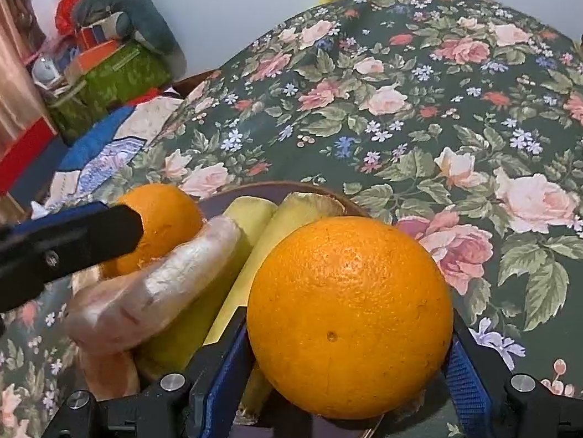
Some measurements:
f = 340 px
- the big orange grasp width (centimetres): 6.1
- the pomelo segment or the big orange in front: big orange
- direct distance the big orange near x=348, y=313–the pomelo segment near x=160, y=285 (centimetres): 7.8
